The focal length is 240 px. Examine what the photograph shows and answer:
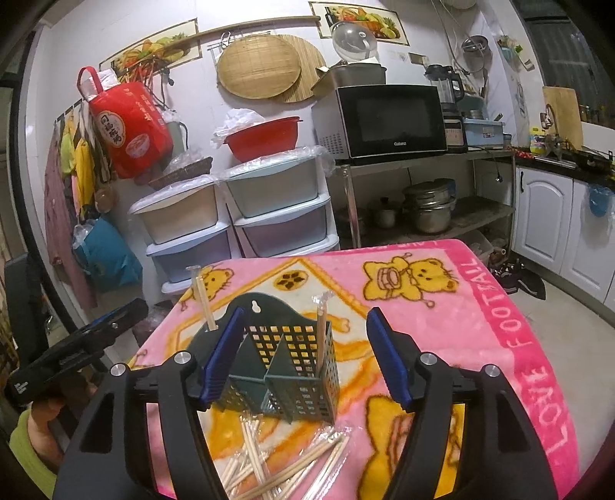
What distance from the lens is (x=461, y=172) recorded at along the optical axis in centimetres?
127.3

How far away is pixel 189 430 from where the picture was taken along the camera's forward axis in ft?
0.148

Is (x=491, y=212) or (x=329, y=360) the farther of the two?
(x=491, y=212)

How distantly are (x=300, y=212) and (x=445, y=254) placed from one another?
18.16 inches

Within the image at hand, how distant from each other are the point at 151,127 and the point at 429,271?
1.029 metres

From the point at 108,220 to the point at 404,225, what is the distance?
1.429m

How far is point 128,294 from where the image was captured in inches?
38.60

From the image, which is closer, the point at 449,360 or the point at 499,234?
the point at 449,360

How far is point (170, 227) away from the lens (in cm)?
73.0

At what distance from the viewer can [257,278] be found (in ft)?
2.063

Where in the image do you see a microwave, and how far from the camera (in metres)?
(384, 119), 0.678 metres

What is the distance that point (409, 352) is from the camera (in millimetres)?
80

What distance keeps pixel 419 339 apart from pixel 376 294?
151 mm

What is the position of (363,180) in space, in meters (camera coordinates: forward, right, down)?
(1.153, 0.299, -0.372)

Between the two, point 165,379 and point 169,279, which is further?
point 169,279

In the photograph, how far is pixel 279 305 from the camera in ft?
0.858

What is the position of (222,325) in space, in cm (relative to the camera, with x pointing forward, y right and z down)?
(10.0, -3.8, 3.3)

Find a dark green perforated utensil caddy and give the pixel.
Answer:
(284, 373)

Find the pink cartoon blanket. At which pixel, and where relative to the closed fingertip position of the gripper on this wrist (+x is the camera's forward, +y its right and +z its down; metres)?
(480,307), offset (0.209, 0.321, 0.065)

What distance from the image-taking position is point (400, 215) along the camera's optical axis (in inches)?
42.33
